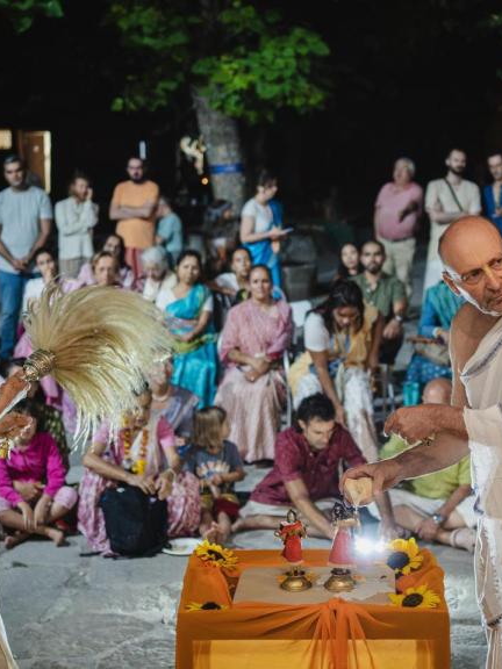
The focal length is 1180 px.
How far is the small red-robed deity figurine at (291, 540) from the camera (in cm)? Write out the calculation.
Edge pixels: (291, 510), (291, 564)
True size ≈ 21.6 cm
Size in pixels = 564 − 510 = 54 px
Distance from the camera = focal length × true size ÷ size in pixels = 1180 × 21.6 ÷ 54 = 472.0 cm
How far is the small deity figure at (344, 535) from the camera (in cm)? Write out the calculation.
Edge pixels: (346, 502), (341, 568)
True size ≈ 26.3 cm
Size in pixels = √((346 − 341)² + (568 − 502)²) = 66 px
Distance from the camera = focal length × true size ÷ size in pixels = 1180 × 26.3 ÷ 66 = 470.2 cm
